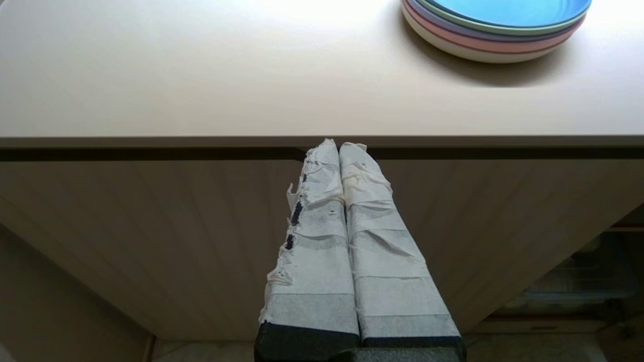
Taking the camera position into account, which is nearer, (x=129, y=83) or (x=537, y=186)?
(x=129, y=83)

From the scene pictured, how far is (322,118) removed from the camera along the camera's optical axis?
0.373 meters

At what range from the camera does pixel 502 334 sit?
1.165 m

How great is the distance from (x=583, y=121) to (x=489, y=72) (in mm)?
100

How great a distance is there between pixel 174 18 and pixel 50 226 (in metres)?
0.317

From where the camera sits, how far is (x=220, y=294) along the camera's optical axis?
2.419ft

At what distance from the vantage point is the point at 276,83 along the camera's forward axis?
398mm

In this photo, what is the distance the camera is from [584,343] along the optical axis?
1.158 m

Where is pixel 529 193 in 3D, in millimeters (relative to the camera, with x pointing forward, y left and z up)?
(455, -236, -14)

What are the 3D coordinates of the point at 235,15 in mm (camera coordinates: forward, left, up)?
(459, 102, 195)

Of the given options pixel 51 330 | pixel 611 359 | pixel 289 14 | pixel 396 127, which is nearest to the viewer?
pixel 396 127

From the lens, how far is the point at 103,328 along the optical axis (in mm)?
857

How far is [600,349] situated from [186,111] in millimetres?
1278

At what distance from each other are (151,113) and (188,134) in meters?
0.049

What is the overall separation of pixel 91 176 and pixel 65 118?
68 millimetres

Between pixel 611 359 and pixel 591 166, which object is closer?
pixel 591 166

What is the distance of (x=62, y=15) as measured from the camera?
0.447m

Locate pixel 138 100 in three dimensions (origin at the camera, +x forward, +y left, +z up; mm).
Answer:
(379, 181, 79)

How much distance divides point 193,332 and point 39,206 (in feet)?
2.102

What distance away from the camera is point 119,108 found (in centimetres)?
37.2

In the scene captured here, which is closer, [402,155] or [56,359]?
[402,155]

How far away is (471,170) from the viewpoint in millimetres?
413

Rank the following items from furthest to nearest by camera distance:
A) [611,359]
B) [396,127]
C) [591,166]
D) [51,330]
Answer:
[611,359]
[51,330]
[591,166]
[396,127]
